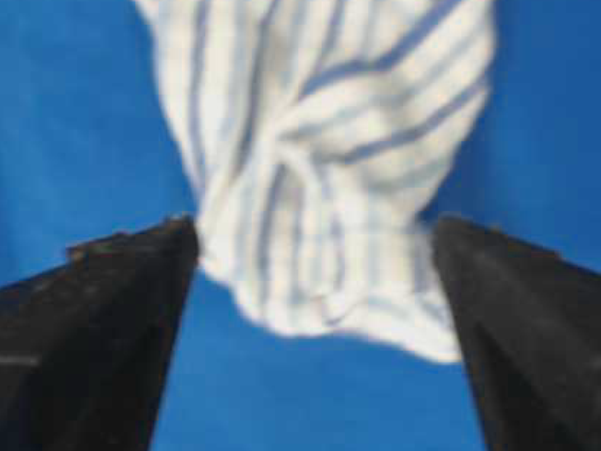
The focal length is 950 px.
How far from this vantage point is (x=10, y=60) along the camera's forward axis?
13.06 inches

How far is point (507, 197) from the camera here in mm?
341

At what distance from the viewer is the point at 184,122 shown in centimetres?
31.7

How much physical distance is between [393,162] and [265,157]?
4.2cm

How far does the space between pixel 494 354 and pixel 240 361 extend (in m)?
0.201

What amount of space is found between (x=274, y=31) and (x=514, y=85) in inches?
3.59

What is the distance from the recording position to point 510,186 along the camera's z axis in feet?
1.120

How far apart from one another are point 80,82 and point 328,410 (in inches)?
5.66

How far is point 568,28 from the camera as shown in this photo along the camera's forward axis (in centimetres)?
34.9

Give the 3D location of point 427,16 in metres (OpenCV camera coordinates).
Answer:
(0.045, -0.074, 0.333)

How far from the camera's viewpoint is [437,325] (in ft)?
1.010

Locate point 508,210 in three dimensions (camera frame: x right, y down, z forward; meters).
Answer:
(0.075, -0.006, 0.340)

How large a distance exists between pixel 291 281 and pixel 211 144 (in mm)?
52

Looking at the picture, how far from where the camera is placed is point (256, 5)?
32.6 cm

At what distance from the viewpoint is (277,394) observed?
32.8 centimetres

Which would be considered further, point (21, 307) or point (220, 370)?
point (220, 370)

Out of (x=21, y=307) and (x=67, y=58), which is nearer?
(x=21, y=307)

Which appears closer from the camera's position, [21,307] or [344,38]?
[21,307]

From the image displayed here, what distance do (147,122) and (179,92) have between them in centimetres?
2.2

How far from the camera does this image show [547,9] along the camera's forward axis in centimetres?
34.9

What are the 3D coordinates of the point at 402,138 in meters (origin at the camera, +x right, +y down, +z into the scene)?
(0.033, -0.028, 0.310)
